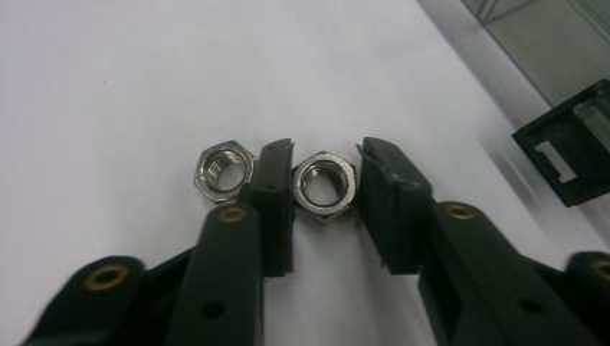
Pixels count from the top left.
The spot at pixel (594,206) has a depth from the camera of 9.7cm.
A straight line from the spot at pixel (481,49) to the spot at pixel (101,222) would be 15.6cm long.
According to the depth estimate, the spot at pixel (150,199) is 11.5cm from the camera.
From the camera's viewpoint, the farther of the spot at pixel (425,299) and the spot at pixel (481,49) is the spot at pixel (481,49).
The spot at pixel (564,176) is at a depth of 9.0cm.
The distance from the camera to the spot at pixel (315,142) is 11.4cm.
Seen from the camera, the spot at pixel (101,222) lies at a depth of 11.4cm.
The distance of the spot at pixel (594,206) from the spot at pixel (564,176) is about 1.9cm.
